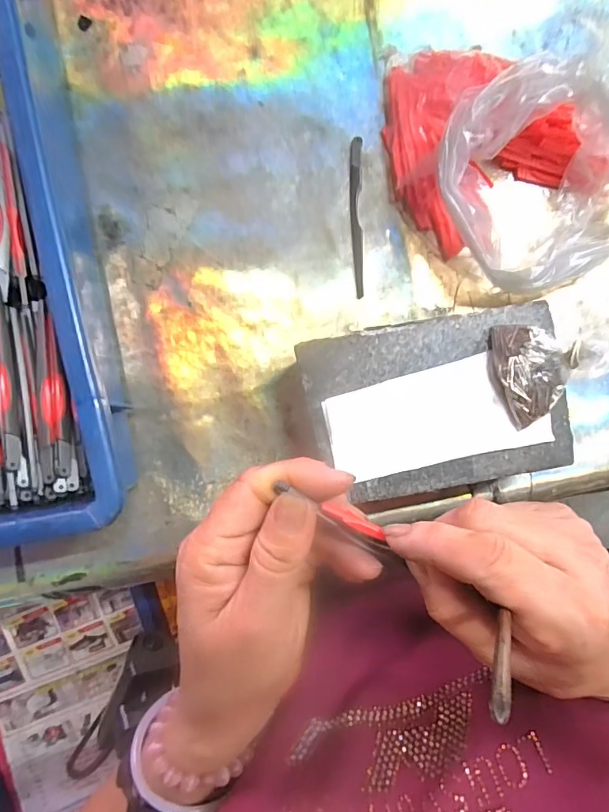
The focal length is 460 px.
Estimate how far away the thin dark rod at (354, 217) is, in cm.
31.4
